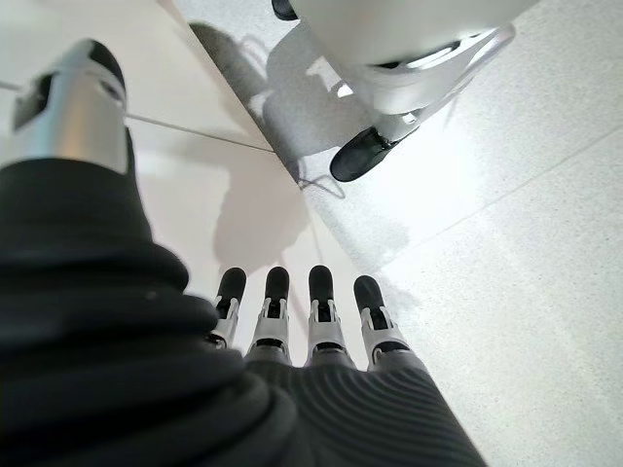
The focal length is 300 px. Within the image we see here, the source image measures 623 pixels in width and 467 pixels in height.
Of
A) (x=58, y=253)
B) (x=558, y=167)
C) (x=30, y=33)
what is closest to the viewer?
(x=58, y=253)

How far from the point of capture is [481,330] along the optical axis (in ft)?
1.874

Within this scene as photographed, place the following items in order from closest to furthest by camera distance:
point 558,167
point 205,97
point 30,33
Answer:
1. point 30,33
2. point 205,97
3. point 558,167

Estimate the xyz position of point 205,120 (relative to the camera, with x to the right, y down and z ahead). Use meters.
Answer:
(-0.087, -0.098, 0.314)

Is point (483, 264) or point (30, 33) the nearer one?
point (30, 33)

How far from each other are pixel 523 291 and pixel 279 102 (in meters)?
0.555

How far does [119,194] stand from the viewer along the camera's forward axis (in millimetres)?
60

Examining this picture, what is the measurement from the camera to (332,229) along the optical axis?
60.1cm

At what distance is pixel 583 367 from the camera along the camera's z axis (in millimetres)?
547

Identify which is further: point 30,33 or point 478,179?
point 478,179

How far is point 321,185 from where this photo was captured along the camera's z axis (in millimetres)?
594

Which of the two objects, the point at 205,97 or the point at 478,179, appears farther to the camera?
the point at 478,179

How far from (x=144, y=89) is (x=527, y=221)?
1.983ft

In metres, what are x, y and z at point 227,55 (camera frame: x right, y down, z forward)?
(-0.123, -0.308, 0.598)

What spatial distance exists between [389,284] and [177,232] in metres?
0.509

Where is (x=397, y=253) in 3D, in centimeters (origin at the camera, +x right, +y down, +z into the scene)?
(20.1, 7.1, 58.2)

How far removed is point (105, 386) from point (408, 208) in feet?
1.906

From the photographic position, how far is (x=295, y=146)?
1.953ft

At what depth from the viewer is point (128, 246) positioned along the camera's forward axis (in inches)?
2.12

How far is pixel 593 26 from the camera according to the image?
18.77 inches

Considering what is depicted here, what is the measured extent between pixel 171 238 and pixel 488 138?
0.562 metres

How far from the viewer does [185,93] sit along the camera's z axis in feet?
1.009

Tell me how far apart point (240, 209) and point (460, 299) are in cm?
50.0
